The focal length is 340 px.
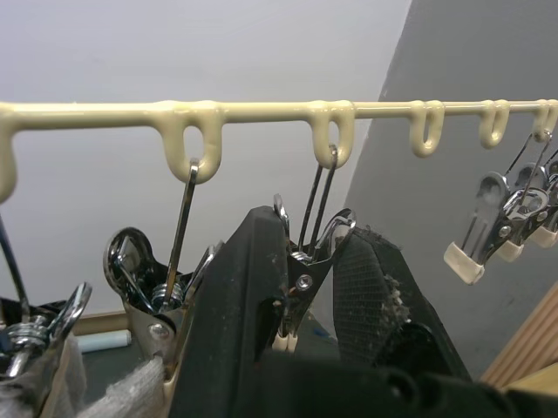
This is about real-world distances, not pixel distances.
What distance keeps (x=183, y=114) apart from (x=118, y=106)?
1.7 centimetres

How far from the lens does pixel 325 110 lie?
111 mm

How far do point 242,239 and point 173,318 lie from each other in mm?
48

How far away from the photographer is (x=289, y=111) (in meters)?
0.11

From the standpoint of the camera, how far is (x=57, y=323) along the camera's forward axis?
0.335 ft

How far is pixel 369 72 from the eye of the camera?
2.883ft

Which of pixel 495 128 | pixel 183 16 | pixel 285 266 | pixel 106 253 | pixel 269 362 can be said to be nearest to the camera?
pixel 269 362

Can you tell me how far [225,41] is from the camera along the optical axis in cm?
71.8

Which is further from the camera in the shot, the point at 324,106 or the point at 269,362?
the point at 324,106

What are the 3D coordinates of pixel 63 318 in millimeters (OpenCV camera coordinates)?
(-65, 33, 102)

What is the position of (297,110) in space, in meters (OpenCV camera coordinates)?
(0.006, -0.031, 0.109)

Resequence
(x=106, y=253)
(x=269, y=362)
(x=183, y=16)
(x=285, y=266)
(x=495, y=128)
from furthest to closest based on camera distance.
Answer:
(x=183, y=16), (x=495, y=128), (x=106, y=253), (x=285, y=266), (x=269, y=362)

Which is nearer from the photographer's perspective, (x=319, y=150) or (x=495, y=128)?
(x=319, y=150)

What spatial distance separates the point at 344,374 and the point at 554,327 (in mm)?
553

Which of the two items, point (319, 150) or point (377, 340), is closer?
point (377, 340)

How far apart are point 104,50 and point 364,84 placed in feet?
1.99

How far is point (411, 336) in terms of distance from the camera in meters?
0.06

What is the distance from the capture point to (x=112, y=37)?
63.9 centimetres

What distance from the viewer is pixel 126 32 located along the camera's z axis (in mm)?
644

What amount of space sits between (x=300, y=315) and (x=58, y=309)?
75 mm

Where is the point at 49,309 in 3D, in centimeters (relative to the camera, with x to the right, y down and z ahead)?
(-7.2, 3.2, 10.5)

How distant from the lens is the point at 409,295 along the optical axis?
0.07 metres
